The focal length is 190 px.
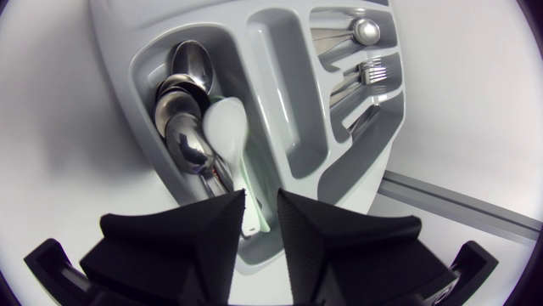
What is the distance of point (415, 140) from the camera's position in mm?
528

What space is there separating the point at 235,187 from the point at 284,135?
0.063m

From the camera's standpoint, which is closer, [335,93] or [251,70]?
[251,70]

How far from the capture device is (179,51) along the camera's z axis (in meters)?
0.097

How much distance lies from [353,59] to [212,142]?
19.0cm

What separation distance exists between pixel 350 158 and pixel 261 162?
0.149 meters

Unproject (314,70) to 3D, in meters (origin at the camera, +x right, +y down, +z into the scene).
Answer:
(0.036, -0.052, 0.128)

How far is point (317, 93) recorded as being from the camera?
13.6 cm

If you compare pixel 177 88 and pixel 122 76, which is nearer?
pixel 122 76

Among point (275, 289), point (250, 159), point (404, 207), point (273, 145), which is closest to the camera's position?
point (273, 145)

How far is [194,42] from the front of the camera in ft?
0.325

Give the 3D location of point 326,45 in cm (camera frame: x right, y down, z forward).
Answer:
(7.1, -11.1, 19.1)

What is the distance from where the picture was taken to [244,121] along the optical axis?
0.119 meters

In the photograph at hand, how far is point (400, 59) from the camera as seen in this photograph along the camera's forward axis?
234 millimetres

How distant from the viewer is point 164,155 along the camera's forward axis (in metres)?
0.092

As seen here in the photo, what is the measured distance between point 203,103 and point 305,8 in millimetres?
96

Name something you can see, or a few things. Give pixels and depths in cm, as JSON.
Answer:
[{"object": "white spoon", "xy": [226, 127], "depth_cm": 11.3}, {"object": "organizer", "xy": [284, 110], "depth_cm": 16.2}]

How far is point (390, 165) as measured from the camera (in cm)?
67.7
